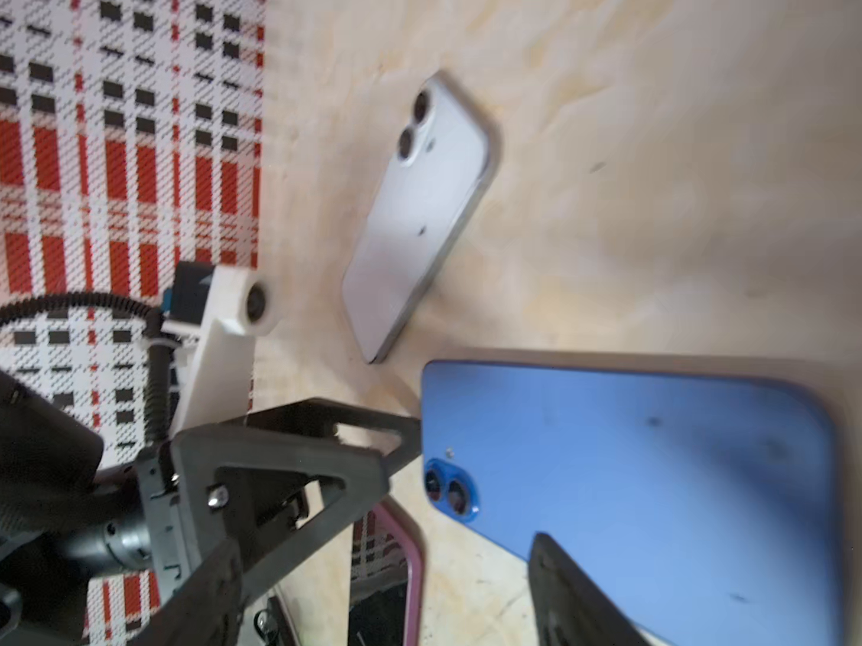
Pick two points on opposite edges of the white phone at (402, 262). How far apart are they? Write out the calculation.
Actual size ≈ 14.7 cm
Edges: (364, 357), (468, 102)
Size in the image = √((468 - 364)² + (357 - 102)²) = 275 px
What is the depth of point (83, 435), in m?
0.202
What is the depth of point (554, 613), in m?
0.086
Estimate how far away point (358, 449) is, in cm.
14.8
